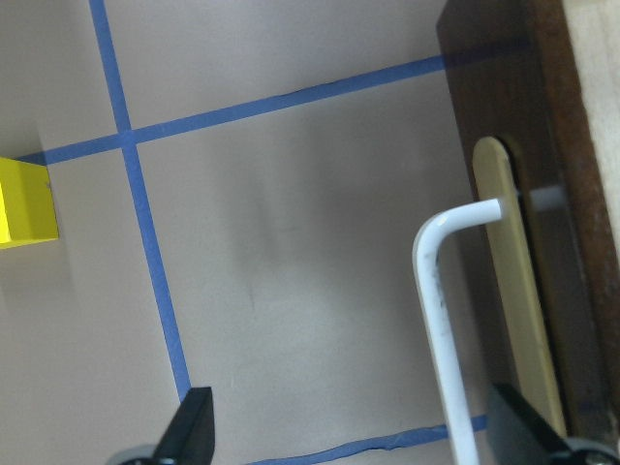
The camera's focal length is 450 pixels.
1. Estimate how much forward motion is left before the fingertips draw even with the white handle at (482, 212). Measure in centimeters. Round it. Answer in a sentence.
Along where the gripper points, the separation between its tips and the white handle at (482, 212) is 3 centimeters.
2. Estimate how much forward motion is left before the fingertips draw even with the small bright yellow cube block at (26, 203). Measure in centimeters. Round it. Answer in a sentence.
Along where the gripper points, the separation between its tips and the small bright yellow cube block at (26, 203) is 13 centimeters.
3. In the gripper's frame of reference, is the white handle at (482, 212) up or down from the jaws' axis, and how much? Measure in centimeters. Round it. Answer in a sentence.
The up/down move of the end effector in its own frame that lines it up with the white handle at (482, 212) is 6 centimeters up.
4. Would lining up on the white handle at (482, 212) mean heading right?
Yep
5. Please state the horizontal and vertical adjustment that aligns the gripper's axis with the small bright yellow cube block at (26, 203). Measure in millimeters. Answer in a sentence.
To line the gripper up with the small bright yellow cube block at (26, 203) in its own frame, it should move 193 millimeters left and 62 millimeters up.
